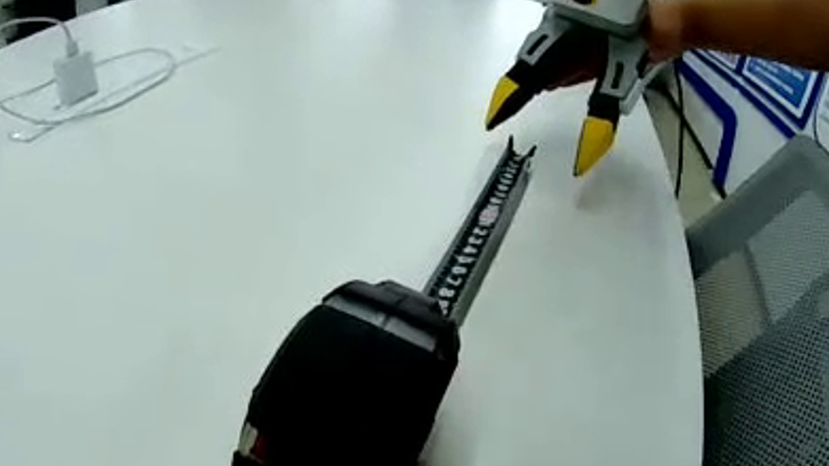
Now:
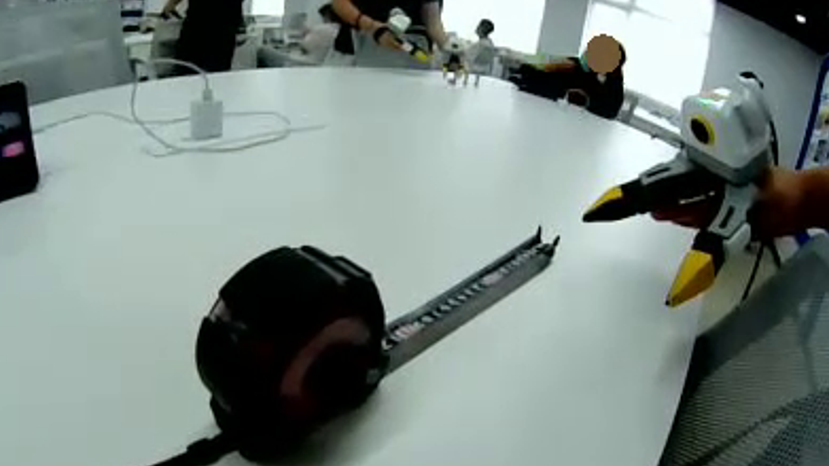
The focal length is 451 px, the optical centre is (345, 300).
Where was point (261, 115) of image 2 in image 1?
[137, 55]
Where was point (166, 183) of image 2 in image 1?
[48, 172]
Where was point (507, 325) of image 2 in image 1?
[520, 268]
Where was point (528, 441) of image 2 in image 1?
[594, 414]
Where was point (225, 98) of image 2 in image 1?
[92, 46]
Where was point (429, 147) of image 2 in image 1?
[335, 52]
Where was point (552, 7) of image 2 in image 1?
out of view
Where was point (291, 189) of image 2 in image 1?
[202, 140]
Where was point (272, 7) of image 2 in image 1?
out of view
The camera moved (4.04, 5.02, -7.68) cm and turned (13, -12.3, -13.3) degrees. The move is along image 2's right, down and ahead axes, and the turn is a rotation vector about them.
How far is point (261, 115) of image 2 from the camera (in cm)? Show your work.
In image 1: (137, 55)
Lens distortion: too large to triangulate
Depth by eye ≈ 71.1 cm
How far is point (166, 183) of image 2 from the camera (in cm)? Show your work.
In image 1: (48, 172)
Lens distortion: too large to triangulate
Depth by eye ≈ 44.8 cm
